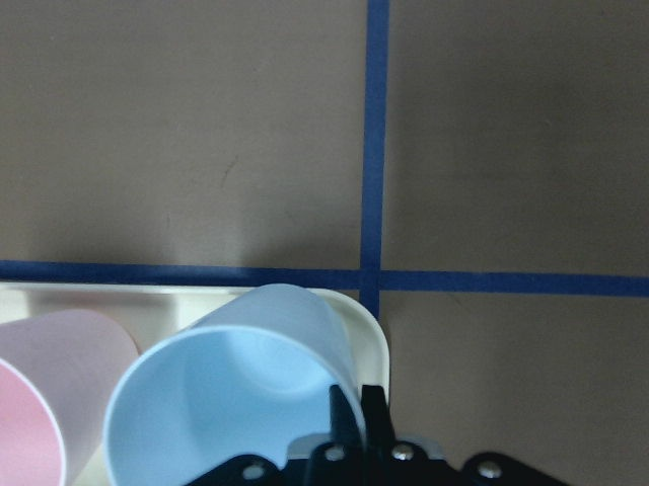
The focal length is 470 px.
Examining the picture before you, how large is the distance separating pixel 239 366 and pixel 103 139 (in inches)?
4.98

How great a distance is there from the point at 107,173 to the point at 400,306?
0.512 ft

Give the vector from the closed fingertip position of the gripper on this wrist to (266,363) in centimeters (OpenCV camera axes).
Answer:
(-4.0, -0.3, 5.3)

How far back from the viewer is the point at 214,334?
199mm

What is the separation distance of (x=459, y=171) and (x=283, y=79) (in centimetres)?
9.3

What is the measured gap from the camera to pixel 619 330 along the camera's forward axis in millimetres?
226

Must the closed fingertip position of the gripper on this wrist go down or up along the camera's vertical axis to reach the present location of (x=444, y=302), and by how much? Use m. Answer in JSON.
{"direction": "up", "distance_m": 0.030}

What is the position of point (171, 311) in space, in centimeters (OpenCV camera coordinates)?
(-7.7, 3.3, 23.3)

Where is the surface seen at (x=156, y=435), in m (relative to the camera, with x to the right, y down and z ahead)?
(-0.058, 0.066, 0.161)

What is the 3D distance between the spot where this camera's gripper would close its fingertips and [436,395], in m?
0.088

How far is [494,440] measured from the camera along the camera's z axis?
236mm

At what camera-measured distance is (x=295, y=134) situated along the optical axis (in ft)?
0.727

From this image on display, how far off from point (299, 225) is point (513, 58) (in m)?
0.124

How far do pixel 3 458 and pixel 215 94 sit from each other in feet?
0.607

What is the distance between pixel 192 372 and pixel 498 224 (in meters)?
0.152

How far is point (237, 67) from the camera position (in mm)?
219

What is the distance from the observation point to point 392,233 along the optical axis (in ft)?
0.740

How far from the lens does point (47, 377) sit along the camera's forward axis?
163mm

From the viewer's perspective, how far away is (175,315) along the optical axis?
233 mm

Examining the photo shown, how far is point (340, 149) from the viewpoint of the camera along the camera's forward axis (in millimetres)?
221

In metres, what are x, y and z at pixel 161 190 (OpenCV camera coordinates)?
(-0.080, -0.026, 0.228)

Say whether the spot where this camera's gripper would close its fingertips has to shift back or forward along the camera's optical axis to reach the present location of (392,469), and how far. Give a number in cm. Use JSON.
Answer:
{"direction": "back", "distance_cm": 5.3}
